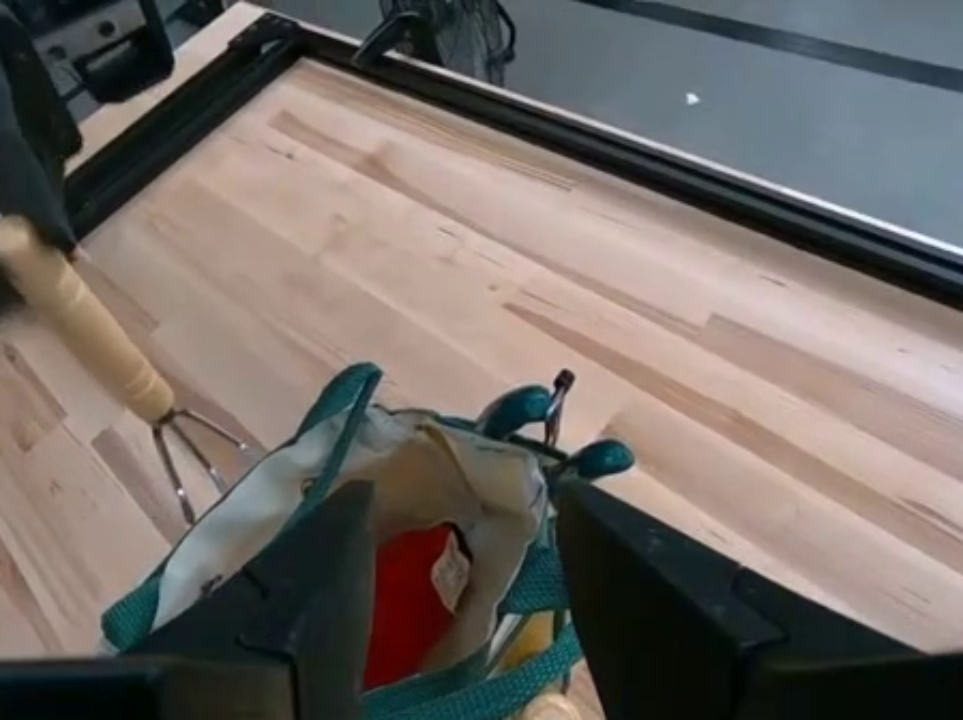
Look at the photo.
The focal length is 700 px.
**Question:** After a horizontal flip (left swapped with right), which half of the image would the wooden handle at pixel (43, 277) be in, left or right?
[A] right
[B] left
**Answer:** [A] right

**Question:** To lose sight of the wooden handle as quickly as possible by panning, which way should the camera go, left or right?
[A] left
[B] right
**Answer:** [B] right

